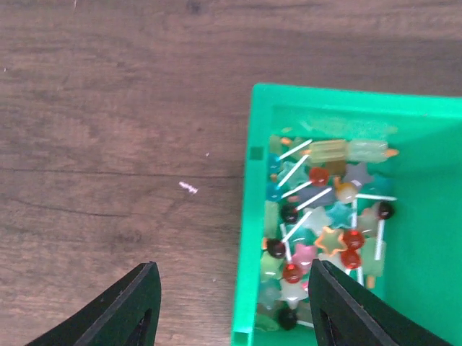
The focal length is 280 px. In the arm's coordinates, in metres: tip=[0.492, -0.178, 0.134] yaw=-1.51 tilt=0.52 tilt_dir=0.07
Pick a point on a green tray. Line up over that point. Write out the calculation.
Green tray: at (419, 282)
Where the gripper would land: (236, 254)
Gap right in the image: about 0.112 m
Gap up in the image: about -0.025 m
Image right, in the arm's axes = (cos(yaw), sin(yaw)) = (cos(-1.51), sin(-1.51)) = (0.061, -0.998)
Image up, in the arm's axes = (-sin(yaw), cos(yaw)) = (0.998, 0.061)
Move = gap right * image right + gap up * image up = 0.112 * (0.061, -0.998) + (-0.025) * (0.998, 0.061) = (-0.018, -0.113) m
Goal = tip + move = (0.492, -0.178) + (-0.018, -0.113) = (0.474, -0.291) m
Distance to move = sqrt((-0.018)^2 + (-0.113)^2) = 0.114 m
Lined up before moving (within 0.02 m)? 0.114 >= 0.02, so no
